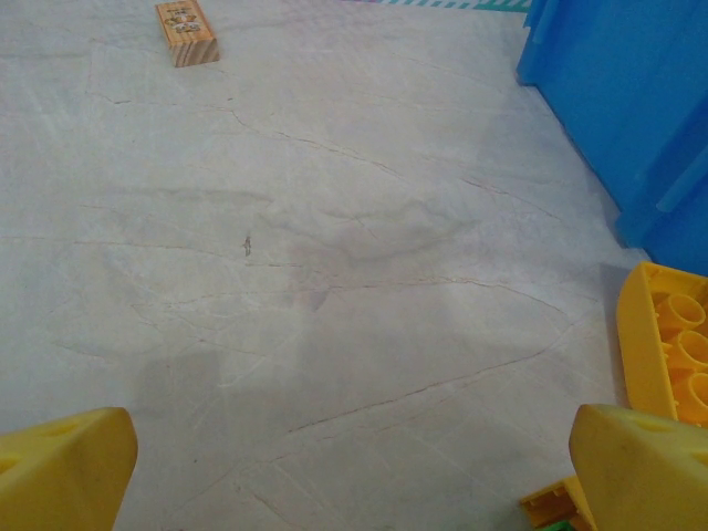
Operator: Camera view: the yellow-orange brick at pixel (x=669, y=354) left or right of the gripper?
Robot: Looks like right.
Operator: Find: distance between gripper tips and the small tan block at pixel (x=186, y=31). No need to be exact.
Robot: About 28 cm.
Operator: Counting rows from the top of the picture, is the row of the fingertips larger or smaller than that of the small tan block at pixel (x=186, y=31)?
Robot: The row number is larger for the fingertips.
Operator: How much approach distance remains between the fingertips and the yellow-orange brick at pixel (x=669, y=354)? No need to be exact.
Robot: The yellow-orange brick at pixel (x=669, y=354) is 5 cm ahead.
